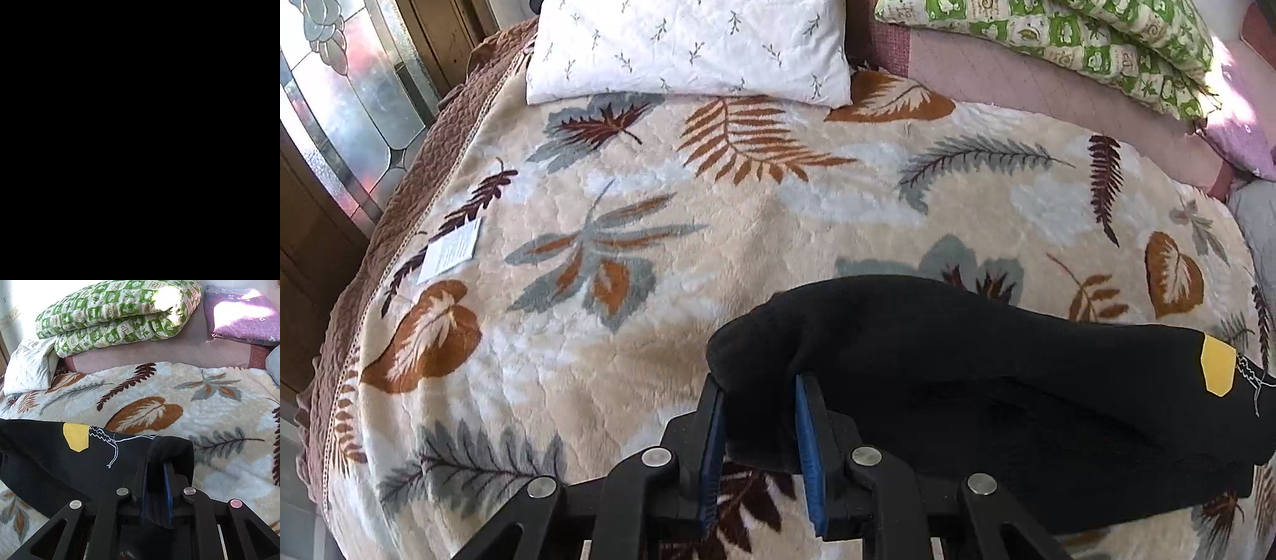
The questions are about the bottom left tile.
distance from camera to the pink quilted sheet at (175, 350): 16.2 in
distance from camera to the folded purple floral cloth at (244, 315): 10.9 in
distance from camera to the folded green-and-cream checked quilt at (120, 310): 11.3 in
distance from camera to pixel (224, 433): 9.2 in
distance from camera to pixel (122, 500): 2.7 in
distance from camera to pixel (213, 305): 12.8 in
